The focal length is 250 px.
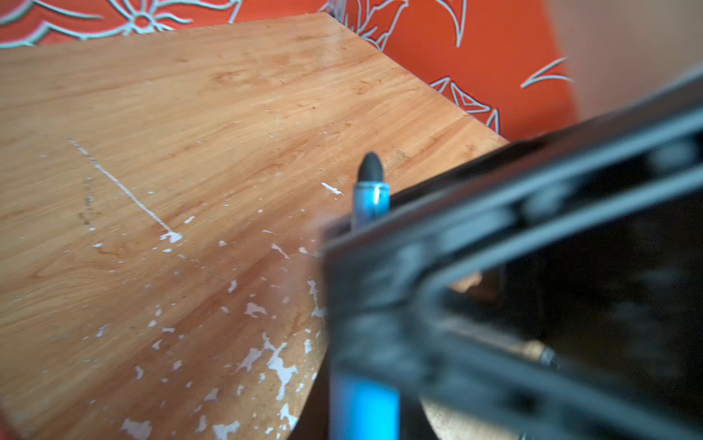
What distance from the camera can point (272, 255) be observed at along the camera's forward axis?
256 mm

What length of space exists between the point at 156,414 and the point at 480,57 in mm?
707

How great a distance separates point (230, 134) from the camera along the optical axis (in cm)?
33.3

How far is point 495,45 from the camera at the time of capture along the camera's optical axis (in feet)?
1.68

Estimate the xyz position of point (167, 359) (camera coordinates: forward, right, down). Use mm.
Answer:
(190, -147, 107)

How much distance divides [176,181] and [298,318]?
0.20m

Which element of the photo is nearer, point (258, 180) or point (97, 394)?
point (97, 394)

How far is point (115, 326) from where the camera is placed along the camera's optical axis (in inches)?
7.64

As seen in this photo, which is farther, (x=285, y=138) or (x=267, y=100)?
(x=267, y=100)

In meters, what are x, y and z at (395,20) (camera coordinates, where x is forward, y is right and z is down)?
(0.617, 0.094, -0.446)

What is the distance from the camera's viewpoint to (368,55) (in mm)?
561

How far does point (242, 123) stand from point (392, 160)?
22.4 centimetres

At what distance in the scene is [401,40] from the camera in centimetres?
62.9

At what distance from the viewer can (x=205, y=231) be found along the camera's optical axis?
0.25 meters

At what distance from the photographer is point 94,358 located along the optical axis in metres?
0.18

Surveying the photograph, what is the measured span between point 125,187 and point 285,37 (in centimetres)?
41.7

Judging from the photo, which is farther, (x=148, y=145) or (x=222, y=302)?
(x=148, y=145)

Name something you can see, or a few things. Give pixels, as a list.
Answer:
- blue pen (371, 198)
